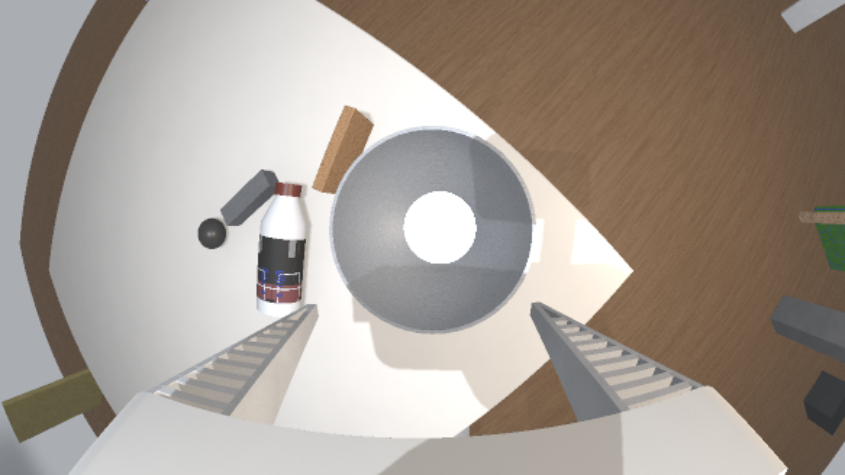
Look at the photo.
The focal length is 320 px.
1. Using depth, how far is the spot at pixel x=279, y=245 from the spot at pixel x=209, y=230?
about 12 cm
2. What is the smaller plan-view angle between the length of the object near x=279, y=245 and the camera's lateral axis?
about 82°
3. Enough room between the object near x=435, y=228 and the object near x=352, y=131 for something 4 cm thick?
nope
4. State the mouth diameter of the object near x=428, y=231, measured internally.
about 16 cm
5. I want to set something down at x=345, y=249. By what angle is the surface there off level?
about 77°
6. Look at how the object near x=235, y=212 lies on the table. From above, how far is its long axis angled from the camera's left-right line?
about 33°
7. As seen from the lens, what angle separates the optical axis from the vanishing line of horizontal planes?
about 80°
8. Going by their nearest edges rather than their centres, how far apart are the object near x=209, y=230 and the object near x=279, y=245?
about 7 cm
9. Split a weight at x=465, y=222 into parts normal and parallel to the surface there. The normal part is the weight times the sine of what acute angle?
about 90°
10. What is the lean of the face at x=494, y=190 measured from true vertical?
about 32°
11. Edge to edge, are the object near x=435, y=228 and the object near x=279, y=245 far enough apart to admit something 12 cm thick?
nope
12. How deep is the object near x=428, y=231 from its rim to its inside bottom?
about 8 cm
